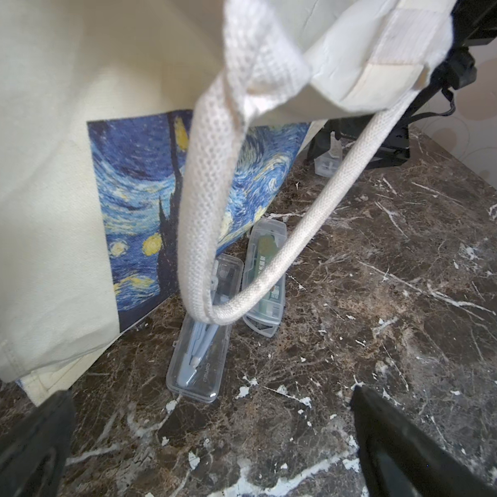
> How far do the fingertips need to slide left or right to match up with the canvas bag at pixel x=4, y=97?
Probably 0.06 m left.
